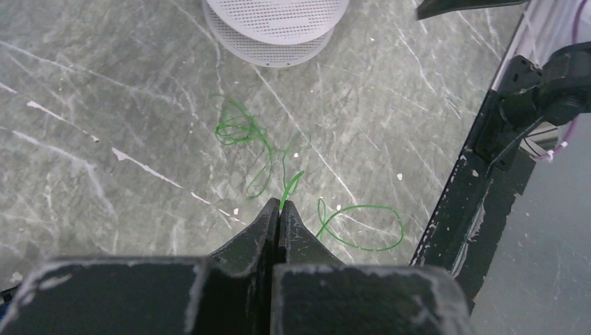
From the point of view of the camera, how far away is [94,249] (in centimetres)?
36.3

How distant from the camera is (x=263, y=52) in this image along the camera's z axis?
43.1 cm

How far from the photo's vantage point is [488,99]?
19.55 inches

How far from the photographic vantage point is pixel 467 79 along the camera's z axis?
495 mm

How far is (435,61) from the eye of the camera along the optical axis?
1.599 ft

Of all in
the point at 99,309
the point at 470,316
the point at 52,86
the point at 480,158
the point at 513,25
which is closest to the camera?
the point at 99,309

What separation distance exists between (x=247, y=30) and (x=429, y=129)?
0.31 meters

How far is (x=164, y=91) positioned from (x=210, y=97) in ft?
0.20

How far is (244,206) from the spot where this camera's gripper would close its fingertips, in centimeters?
26.3

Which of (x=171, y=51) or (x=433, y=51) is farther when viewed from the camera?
(x=433, y=51)

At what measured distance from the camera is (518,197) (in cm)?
48.2

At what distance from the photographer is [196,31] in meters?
0.42

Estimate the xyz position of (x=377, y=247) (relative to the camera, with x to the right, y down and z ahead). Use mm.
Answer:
(119, 112, 431)

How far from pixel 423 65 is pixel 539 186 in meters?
0.28

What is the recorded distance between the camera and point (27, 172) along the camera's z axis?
0.36m

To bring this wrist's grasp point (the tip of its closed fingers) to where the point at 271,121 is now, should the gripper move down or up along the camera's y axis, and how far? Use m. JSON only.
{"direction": "up", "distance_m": 0.085}

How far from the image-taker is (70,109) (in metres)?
0.38

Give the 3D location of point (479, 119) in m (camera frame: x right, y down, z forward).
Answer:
(0.303, -0.081, 0.489)

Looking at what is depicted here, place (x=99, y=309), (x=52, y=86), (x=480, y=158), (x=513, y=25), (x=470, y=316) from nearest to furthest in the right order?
(x=99, y=309), (x=52, y=86), (x=470, y=316), (x=480, y=158), (x=513, y=25)

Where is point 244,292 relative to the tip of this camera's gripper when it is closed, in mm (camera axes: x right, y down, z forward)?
(-2, 1, -104)

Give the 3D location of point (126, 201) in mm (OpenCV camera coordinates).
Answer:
(-212, 40, 377)

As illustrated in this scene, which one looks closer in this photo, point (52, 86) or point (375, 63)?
point (52, 86)

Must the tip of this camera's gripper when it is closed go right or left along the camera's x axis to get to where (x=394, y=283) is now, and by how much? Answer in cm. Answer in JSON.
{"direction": "right", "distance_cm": 1.7}

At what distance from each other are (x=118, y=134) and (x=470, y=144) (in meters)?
0.52

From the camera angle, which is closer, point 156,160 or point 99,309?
point 99,309

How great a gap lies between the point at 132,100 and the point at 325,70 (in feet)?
0.89

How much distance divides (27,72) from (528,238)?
753 millimetres
